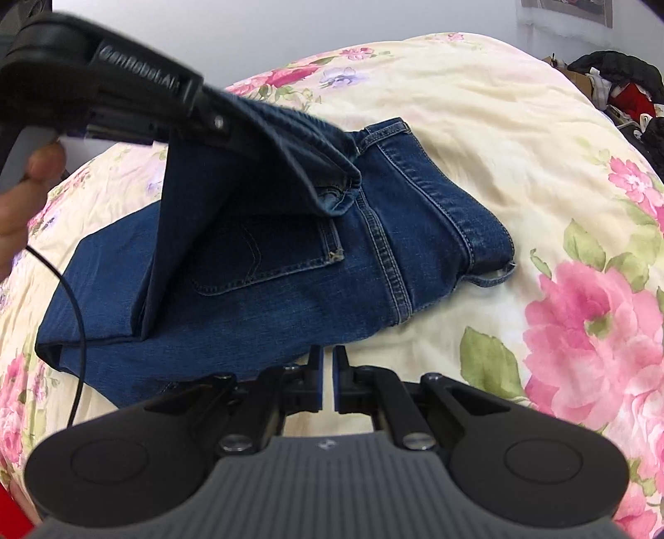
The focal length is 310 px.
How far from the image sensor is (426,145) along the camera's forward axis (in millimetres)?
312

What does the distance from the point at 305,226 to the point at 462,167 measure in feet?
0.569

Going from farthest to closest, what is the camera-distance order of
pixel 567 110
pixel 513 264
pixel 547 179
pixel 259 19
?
1. pixel 259 19
2. pixel 567 110
3. pixel 547 179
4. pixel 513 264

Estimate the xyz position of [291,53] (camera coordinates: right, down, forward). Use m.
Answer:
(-0.209, -1.246, 1.369)

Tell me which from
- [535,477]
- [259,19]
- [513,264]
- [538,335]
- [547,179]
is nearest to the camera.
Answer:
[535,477]

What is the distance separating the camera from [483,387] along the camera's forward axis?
173 mm

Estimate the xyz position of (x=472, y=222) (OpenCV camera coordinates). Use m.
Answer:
(0.104, -0.042, 0.208)

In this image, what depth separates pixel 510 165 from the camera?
25.8 centimetres

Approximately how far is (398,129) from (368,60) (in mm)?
336

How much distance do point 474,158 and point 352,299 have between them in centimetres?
20.0

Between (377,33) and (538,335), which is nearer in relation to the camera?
(538,335)

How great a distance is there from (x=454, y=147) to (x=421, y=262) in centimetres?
17.1

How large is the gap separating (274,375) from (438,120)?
359 millimetres

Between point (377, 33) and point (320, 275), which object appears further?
point (377, 33)

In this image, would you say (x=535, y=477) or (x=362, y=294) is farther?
(x=362, y=294)

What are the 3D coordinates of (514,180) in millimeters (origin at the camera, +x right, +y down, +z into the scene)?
(176, -94, 248)

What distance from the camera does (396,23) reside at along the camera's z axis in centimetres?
120.1

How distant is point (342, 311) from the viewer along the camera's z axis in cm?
21.6

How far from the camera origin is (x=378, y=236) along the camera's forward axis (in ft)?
0.728

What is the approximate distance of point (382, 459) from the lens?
51mm

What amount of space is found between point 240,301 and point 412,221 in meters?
0.145

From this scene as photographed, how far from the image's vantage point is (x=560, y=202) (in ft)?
0.726

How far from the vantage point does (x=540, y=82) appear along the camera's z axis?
0.328 meters
